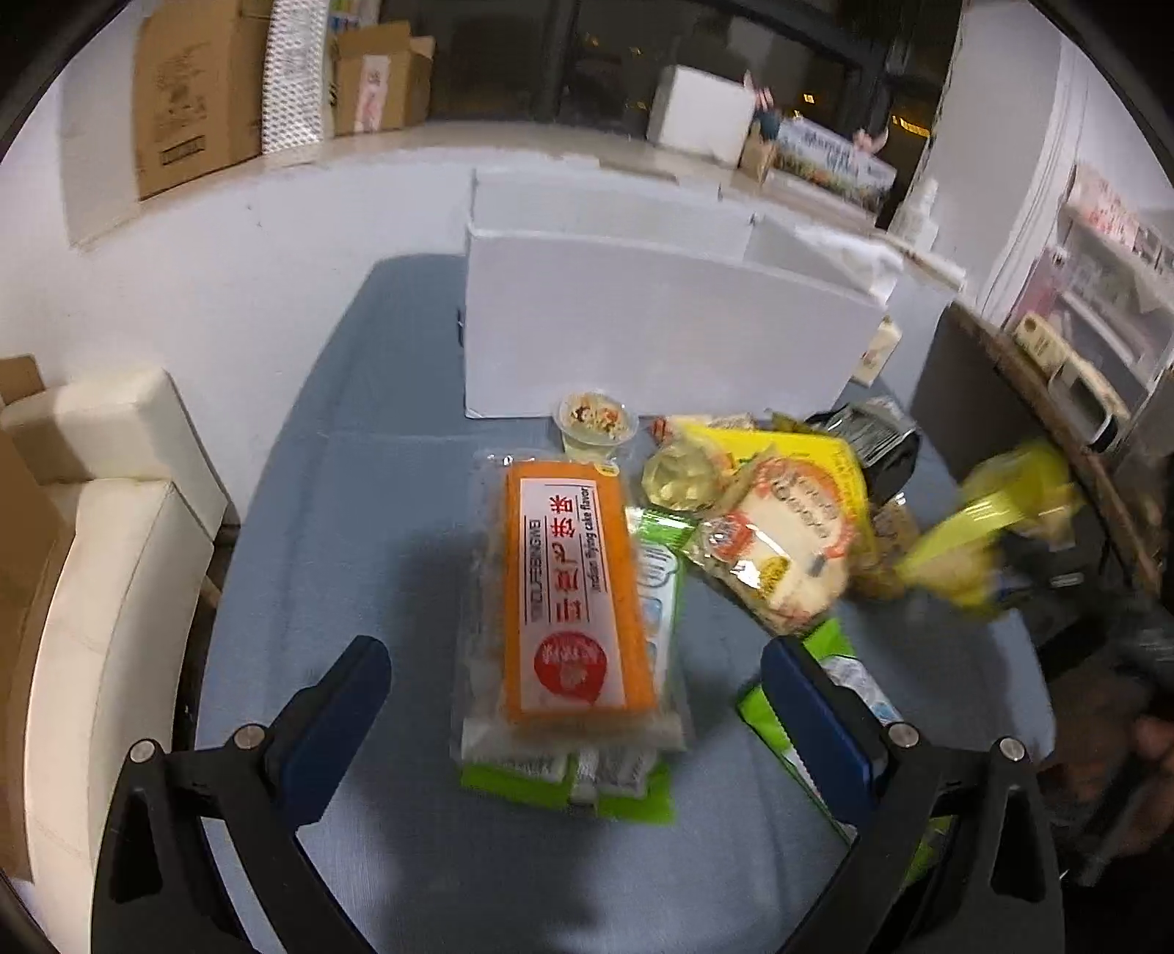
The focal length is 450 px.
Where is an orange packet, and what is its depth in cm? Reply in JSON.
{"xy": [577, 657], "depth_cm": 15.6}
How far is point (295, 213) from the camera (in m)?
0.348
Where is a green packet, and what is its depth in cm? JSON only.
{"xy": [609, 783], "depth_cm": 14.7}
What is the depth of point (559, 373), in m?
0.254
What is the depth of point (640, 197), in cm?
34.0
